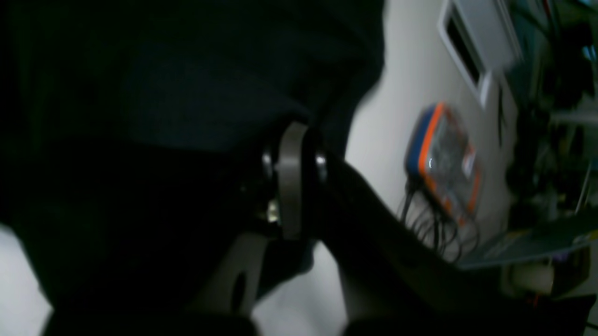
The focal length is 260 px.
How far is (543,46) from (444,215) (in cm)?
75.7

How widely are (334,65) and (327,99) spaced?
0.03 m

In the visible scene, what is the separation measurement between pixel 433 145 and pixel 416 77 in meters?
0.09

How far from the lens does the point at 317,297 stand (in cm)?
24.8

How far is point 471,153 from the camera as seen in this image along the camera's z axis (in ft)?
1.24

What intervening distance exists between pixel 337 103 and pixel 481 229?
0.48 meters

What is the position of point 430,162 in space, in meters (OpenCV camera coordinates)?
(0.160, -0.007, 0.312)

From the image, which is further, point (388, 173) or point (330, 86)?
point (388, 173)

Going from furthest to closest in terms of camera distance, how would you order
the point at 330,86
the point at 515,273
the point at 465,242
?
the point at 515,273 > the point at 465,242 > the point at 330,86

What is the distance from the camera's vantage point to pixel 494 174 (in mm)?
544

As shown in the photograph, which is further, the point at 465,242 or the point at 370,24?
the point at 465,242

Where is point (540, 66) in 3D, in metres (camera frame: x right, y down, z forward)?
(0.705, -0.297, 0.739)

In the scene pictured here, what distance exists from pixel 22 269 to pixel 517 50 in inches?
26.86

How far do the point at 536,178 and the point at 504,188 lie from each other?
0.18 metres

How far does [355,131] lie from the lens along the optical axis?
26.5 centimetres

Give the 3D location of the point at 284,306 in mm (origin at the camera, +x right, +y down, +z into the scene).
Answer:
(-13, 122, 224)

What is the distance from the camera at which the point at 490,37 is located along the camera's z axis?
43.7 cm

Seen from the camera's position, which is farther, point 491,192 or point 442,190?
point 491,192

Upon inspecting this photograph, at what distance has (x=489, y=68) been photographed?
0.48 m

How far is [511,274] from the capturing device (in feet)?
2.28

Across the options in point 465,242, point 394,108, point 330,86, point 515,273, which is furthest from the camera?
point 515,273

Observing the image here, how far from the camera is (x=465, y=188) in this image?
371 millimetres

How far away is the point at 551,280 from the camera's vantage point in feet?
2.12
